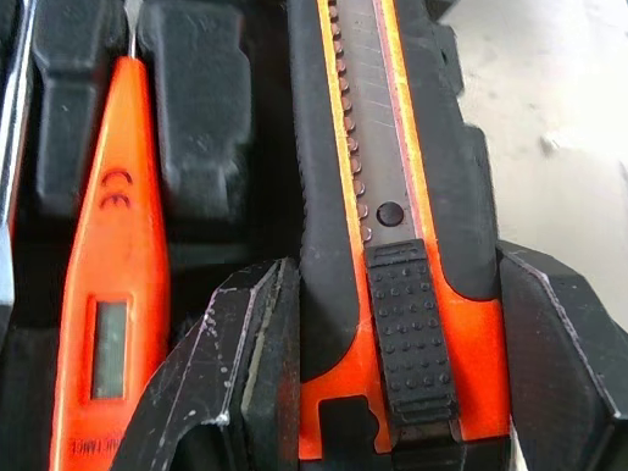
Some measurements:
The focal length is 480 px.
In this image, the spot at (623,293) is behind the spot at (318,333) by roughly 38 mm.
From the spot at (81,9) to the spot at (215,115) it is 35 mm.
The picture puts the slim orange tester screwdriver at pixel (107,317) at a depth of 83 mm.
